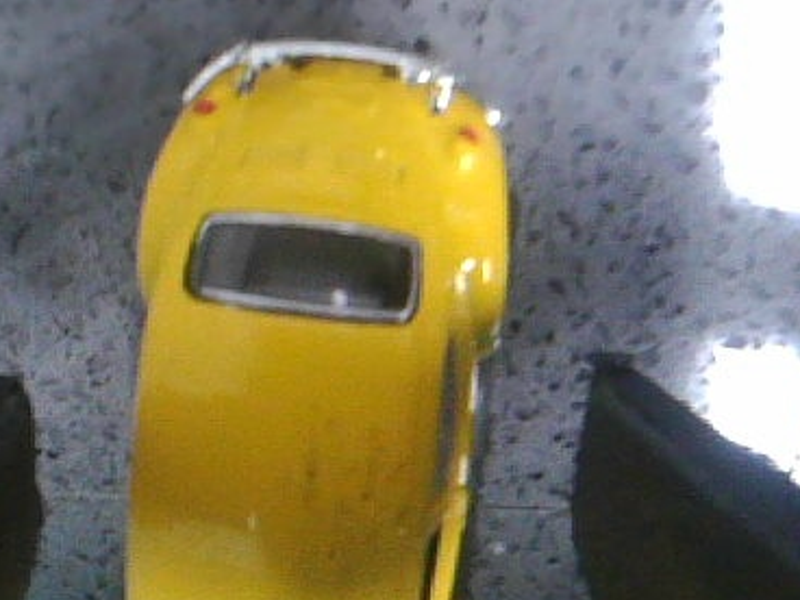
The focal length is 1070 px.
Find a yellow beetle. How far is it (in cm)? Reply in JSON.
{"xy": [322, 251], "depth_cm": 11.2}
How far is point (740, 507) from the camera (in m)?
0.084
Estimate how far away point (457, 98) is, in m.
0.128
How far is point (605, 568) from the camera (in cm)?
10.6
